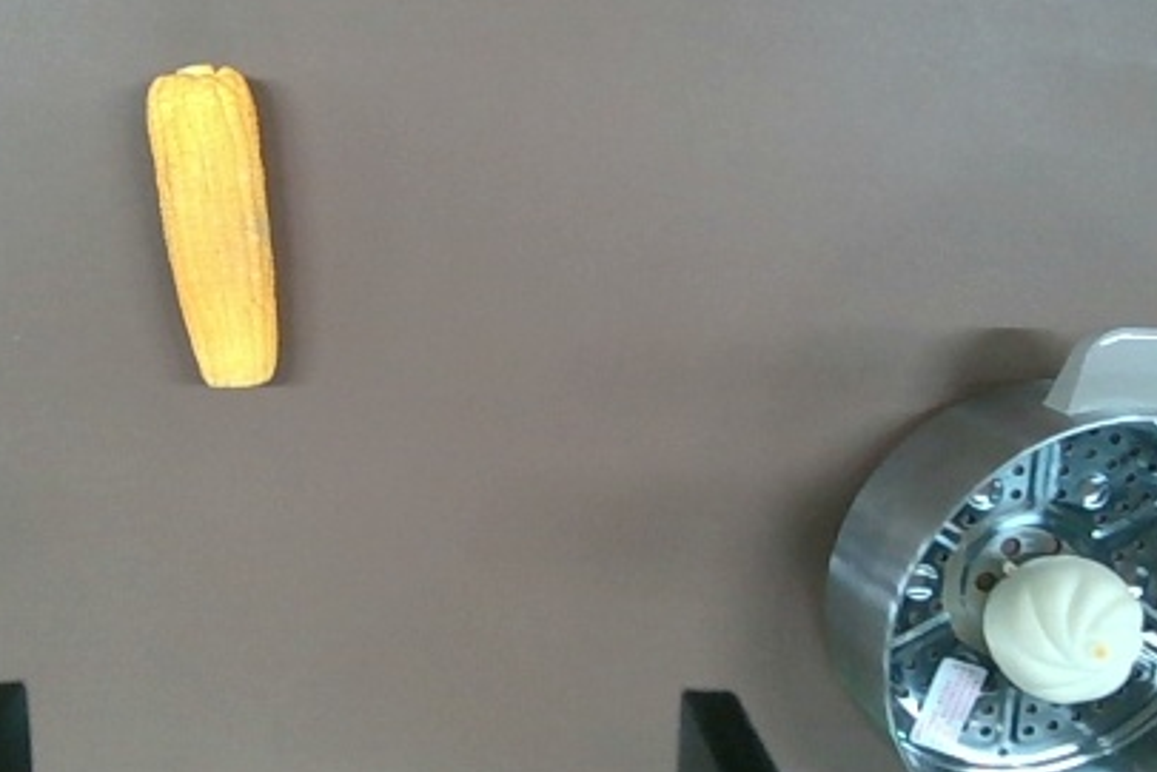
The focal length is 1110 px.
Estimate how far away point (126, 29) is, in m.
0.540
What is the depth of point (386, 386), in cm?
58.0
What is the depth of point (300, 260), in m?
0.566
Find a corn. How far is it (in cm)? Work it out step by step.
Pixel: (198, 109)
Opposite edges: (195, 66), (235, 385)
Span in pixels = sqrt((235 - 195)^2 + (385 - 66)^2) = 321 px
True span: about 15.4 cm
Depth = focal length * true span / span in pixels = 1110 * 15.4 / 321 = 53.3 cm
